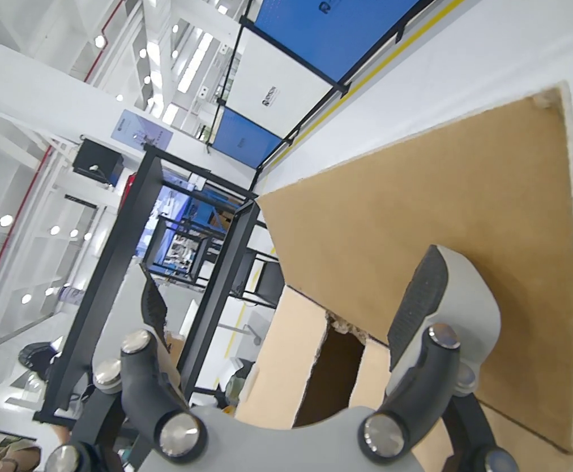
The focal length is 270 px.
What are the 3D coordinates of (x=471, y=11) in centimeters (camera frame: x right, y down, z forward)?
(106.6, -130.5, 145.1)

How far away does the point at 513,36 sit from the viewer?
1.110 meters

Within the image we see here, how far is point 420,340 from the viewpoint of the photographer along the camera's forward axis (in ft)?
0.238

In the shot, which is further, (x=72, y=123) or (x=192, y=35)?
(x=192, y=35)

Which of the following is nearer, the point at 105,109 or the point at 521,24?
the point at 521,24

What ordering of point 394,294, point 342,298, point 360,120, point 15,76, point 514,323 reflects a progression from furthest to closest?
point 15,76 → point 360,120 → point 342,298 → point 394,294 → point 514,323

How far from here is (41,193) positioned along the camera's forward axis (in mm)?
4339

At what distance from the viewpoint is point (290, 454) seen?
2.14 inches

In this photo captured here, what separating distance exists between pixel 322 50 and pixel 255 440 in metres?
2.983

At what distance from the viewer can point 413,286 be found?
9.3cm

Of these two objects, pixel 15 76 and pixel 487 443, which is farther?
pixel 15 76

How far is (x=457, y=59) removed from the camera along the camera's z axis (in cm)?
141.4

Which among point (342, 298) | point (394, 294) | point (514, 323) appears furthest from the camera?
point (342, 298)

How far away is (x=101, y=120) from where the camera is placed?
3127mm

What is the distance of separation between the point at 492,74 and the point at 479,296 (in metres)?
1.569

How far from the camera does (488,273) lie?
0.092 metres

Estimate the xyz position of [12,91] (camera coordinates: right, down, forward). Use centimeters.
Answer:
(-309.0, -162.8, 291.3)

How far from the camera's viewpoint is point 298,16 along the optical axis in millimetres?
2180

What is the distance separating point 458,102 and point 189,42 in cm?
573.1

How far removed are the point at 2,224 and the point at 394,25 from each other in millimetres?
6070

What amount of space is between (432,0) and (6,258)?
6.271 m

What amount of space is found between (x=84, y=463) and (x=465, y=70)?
1.822 metres

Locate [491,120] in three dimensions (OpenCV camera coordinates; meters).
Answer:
(0.060, -0.034, 0.076)
